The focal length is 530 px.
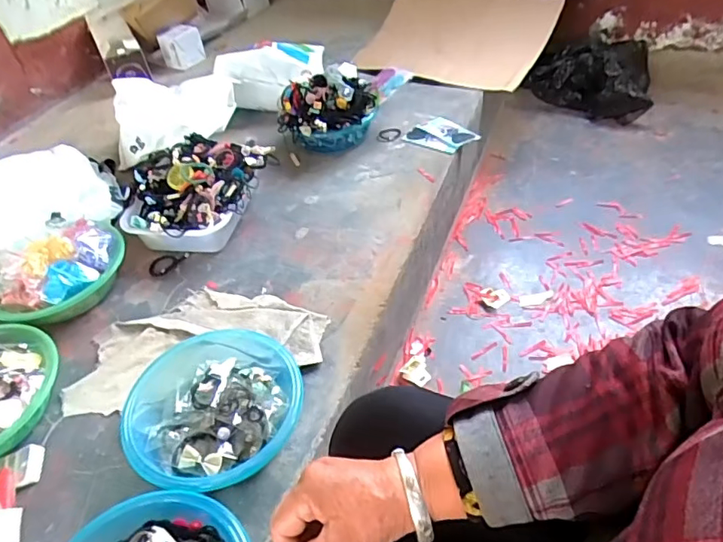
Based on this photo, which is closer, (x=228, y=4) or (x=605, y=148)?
(x=605, y=148)

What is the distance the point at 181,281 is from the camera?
0.97 m

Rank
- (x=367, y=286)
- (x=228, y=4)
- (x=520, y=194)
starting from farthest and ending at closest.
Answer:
(x=228, y=4) > (x=520, y=194) > (x=367, y=286)

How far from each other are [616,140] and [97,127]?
4.793 ft

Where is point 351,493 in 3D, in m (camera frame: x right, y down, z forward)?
(-0.007, 0.146, 0.350)

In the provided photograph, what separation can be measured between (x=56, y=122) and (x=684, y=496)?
6.092 ft

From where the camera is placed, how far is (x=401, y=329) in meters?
0.98

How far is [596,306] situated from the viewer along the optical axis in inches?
41.65

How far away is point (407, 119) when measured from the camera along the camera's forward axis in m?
1.30

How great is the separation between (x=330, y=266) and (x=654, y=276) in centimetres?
68.1

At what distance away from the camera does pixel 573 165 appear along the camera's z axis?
1405 millimetres

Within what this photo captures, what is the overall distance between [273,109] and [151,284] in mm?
645

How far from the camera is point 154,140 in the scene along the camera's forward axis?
124.0 centimetres

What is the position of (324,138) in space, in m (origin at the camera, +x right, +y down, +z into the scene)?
(-0.081, -0.294, 1.187)

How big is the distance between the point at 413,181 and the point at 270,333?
1.516ft

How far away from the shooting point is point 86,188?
1144 millimetres

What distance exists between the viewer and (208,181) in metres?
0.99

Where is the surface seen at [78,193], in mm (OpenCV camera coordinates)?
(-600, -165, 1132)

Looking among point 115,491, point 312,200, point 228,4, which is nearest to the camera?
point 115,491

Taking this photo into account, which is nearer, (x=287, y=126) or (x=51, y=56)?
(x=287, y=126)

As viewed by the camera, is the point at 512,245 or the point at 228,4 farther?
the point at 228,4

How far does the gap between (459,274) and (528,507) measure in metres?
0.84

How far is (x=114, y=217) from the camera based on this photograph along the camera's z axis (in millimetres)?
1119
